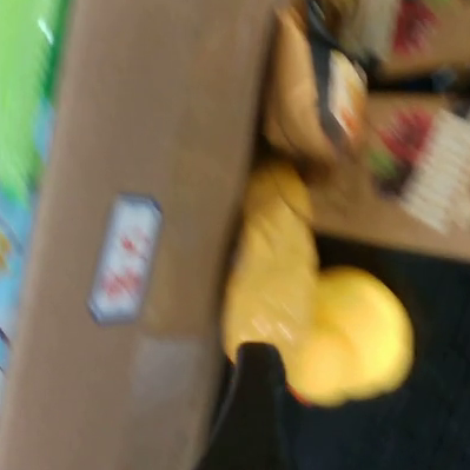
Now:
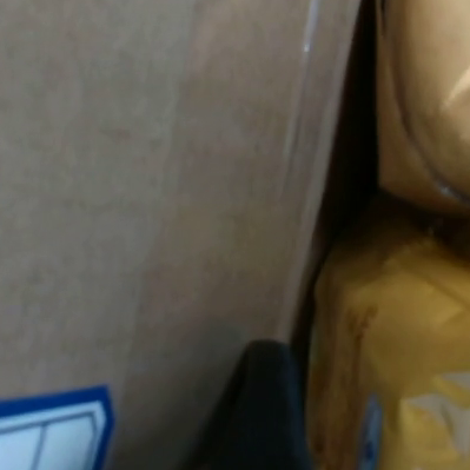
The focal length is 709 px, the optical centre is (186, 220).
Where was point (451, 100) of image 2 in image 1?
[298, 112]
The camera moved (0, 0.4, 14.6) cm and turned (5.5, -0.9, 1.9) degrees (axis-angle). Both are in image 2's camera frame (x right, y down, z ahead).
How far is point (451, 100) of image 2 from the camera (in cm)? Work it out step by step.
Same point in image 1: (298, 112)
Lens distortion: small
With the camera's turn undone = (298, 112) rotated by (-5.5, 0.9, -1.9) degrees = (306, 177)
Parallax in x = 306 - 451 = -145 px
Pixels from centre = 306 - 186 = 120 px
Depth = (focal length * move right - pixels from centre * move ahead) / parallax = (709 * 0 - 120 * 14.6) / (-145) = (0 - 1752) / (-145) = -1752 / (-145) = 12.1 cm
